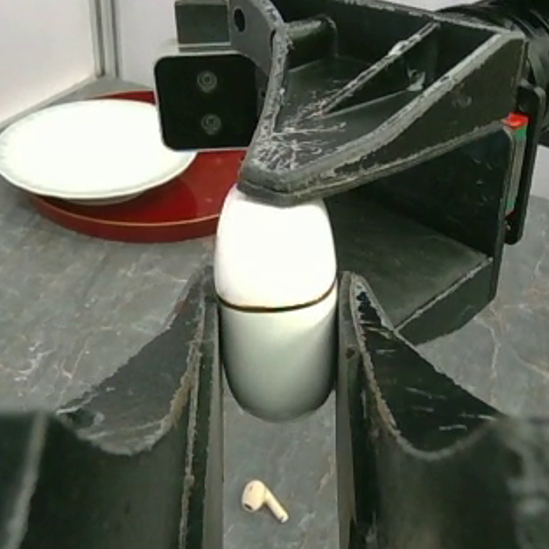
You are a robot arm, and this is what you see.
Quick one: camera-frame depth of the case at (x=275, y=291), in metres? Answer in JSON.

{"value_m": 0.118}

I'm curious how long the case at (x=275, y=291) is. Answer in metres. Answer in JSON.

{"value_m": 0.038}

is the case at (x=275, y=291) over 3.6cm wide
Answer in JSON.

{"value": false}

